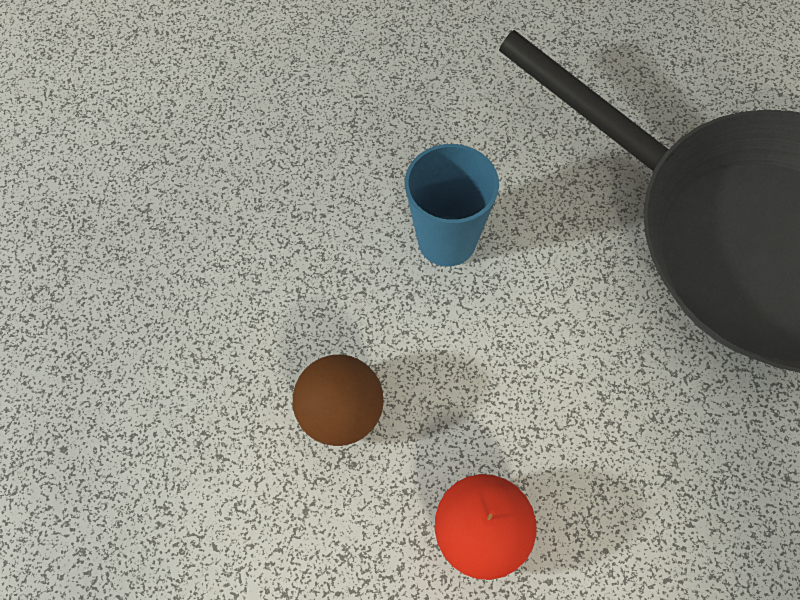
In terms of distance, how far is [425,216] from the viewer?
560 mm

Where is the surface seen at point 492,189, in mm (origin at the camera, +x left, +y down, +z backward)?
(-70, -84, -579)

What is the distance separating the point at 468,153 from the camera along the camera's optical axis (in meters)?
0.587

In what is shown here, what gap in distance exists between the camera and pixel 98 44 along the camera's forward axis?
2.469 ft

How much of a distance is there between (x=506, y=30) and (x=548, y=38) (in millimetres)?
42

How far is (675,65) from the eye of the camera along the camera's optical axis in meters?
0.729

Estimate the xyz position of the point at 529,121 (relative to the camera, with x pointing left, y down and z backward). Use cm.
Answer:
(-12.0, -16.5, -70.4)

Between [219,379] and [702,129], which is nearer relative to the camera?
[219,379]

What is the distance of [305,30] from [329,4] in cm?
4.1

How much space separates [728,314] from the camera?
2.014 ft

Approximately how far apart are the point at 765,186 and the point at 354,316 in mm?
376

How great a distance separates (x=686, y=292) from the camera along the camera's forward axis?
62.3 cm

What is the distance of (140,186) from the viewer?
68.1 centimetres

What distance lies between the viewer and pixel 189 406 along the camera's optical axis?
59.3 centimetres

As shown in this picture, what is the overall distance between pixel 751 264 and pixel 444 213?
10.18 inches

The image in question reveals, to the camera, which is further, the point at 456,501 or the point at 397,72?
the point at 397,72

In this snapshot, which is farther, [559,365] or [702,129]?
[702,129]

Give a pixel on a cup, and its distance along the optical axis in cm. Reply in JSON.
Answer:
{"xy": [450, 196], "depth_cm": 63.5}
